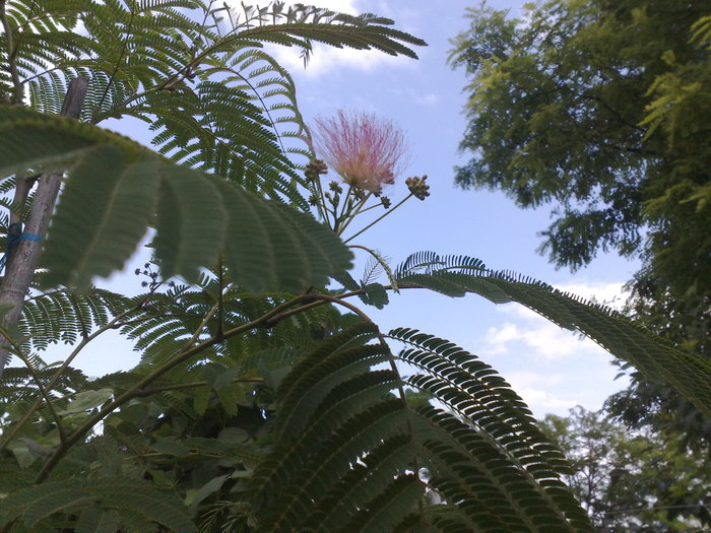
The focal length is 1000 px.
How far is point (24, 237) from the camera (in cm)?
100.7
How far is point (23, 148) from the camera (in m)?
0.505
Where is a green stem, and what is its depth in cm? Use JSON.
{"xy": [150, 379], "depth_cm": 73.8}
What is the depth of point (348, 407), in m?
0.636
